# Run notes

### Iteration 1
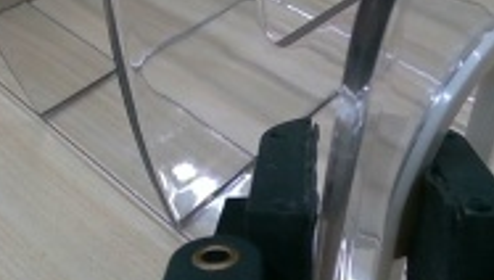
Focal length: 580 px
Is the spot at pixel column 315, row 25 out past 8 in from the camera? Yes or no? yes
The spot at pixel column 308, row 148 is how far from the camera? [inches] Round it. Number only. 4

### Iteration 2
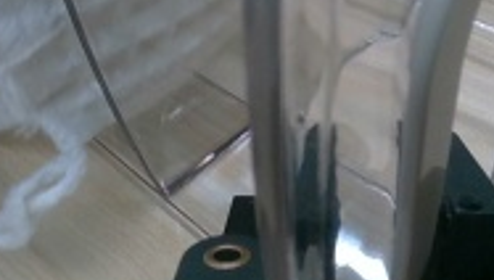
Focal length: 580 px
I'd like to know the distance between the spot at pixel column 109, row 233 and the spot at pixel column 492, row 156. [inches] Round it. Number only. 4
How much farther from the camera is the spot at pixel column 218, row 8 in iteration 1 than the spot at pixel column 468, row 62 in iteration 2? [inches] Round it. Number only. 4
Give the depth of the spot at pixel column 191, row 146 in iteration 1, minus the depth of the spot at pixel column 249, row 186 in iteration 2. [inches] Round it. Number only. 2
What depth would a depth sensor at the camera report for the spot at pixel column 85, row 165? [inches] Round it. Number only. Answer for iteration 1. 9
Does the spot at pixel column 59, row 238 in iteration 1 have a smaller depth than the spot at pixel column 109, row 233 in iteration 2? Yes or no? no
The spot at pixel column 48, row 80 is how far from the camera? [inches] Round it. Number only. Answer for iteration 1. 10
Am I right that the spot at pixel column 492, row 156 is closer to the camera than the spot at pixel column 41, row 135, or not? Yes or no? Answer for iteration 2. yes
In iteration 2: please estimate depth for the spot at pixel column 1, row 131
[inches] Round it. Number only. 8
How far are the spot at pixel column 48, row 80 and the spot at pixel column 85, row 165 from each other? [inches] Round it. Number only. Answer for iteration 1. 2
